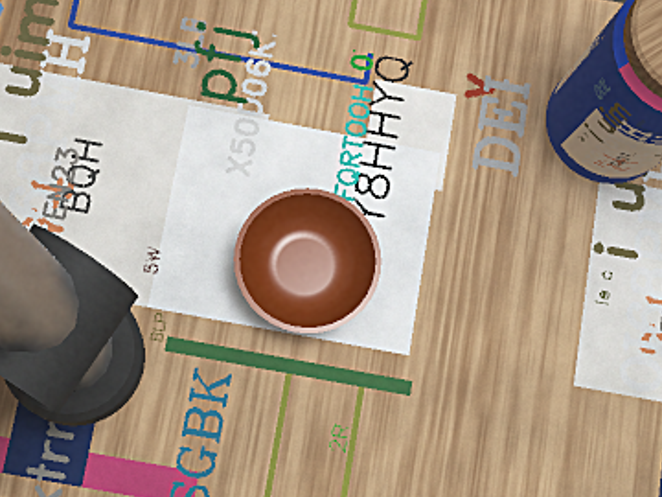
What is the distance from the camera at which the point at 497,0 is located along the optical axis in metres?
0.75

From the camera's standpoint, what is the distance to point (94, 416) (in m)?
0.64

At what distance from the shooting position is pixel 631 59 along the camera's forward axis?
0.59 metres

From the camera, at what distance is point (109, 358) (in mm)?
639

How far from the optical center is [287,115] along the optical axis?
2.359 ft

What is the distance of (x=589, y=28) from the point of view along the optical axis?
748 millimetres
